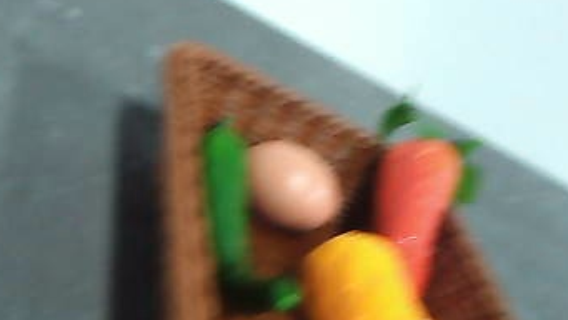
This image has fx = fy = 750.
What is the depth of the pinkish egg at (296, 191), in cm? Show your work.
Physical span ≈ 4.8 cm
Edges: (294, 144), (299, 230)
Span in pixels = sqrt((299 - 294)^2 + (230 - 144)^2) = 86 px
Depth = focal length * physical span / span in pixels = 750 * 4.8 / 86 = 41.9 cm
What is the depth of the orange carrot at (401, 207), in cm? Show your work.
Physical span ≈ 3.9 cm
Edges: (375, 200), (444, 221)
Span in pixels = sqrt((444 - 375)^2 + (221 - 200)^2) = 72 px
Depth = focal length * physical span / span in pixels = 750 * 3.9 / 72 = 40.6 cm
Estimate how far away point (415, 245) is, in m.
0.41
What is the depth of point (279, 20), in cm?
74.0
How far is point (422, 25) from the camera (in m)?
0.75
